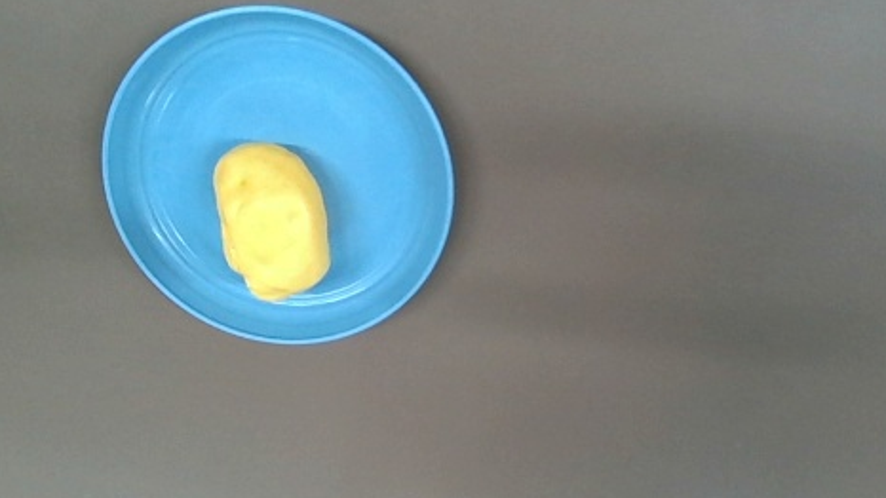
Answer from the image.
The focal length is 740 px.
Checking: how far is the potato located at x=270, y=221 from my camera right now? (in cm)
Its depth is about 39.5 centimetres.
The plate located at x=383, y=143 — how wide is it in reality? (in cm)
roughly 19.7 centimetres
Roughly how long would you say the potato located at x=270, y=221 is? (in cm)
8.6 centimetres end to end.
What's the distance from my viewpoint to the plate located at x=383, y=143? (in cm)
Roughly 42.2 centimetres from the viewpoint.
